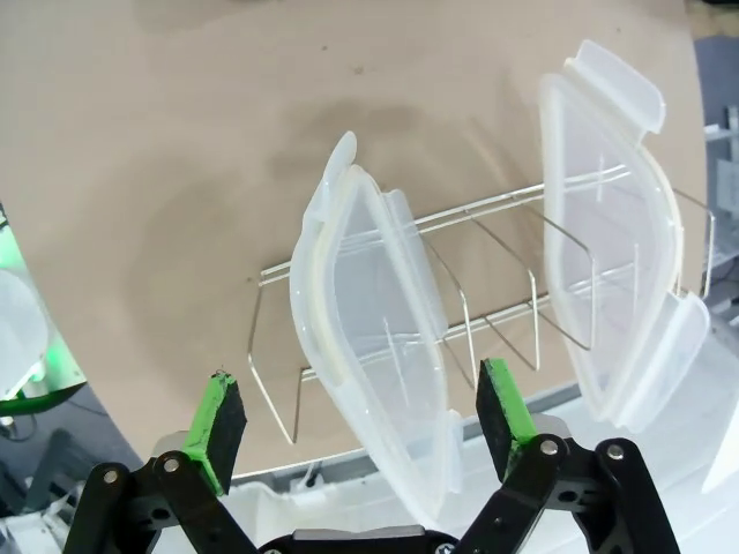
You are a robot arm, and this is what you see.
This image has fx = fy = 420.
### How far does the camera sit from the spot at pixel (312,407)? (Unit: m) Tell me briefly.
I'd estimate 0.340 m.

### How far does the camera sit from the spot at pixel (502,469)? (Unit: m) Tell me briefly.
I'd estimate 0.103 m.

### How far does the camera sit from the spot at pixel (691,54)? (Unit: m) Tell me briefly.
I'd estimate 0.251 m.

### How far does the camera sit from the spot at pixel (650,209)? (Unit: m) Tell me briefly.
I'd estimate 0.121 m.

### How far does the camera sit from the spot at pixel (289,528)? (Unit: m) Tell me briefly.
I'd estimate 1.337 m.

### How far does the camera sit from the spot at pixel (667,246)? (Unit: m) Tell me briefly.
I'd estimate 0.118 m.

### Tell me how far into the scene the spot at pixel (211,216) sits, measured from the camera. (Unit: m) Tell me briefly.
0.269 m from the camera.

